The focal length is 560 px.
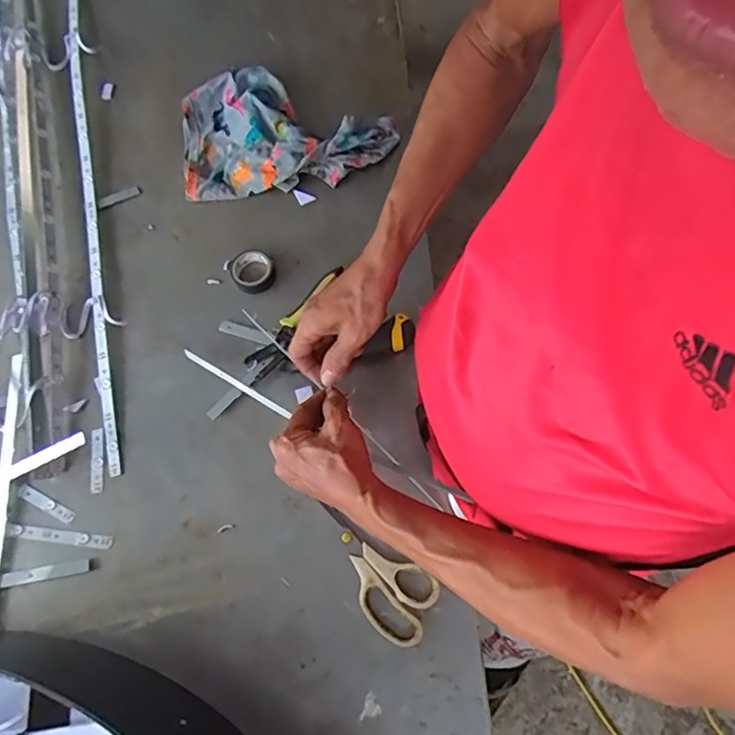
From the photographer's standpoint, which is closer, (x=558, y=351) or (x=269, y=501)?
(x=558, y=351)

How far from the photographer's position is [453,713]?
0.54 metres

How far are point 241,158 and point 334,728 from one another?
2.276 feet

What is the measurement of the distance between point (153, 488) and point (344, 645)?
0.27 m

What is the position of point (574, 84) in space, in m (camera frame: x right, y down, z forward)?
(0.099, -0.135, 0.269)

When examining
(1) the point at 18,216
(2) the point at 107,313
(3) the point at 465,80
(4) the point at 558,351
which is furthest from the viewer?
(1) the point at 18,216

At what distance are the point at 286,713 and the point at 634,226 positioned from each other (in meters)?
0.53

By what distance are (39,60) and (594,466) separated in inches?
39.59

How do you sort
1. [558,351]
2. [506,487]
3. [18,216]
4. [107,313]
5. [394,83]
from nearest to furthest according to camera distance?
[558,351] → [506,487] → [107,313] → [18,216] → [394,83]

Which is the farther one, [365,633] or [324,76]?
[324,76]

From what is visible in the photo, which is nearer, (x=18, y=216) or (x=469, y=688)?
(x=469, y=688)

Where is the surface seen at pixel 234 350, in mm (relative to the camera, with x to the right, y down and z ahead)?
(-163, -21, 691)

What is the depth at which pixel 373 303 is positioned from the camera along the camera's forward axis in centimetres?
51.7

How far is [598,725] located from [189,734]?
103.2cm

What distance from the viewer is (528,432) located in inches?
14.99

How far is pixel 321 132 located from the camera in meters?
0.83

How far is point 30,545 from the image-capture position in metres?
0.62

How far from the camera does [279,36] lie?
0.86 m

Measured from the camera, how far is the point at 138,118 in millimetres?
873

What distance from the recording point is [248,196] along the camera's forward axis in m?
0.77

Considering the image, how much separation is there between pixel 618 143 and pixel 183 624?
1.898 ft

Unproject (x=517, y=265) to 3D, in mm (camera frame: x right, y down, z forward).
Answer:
(97, -65, 362)

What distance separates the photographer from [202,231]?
76.7cm
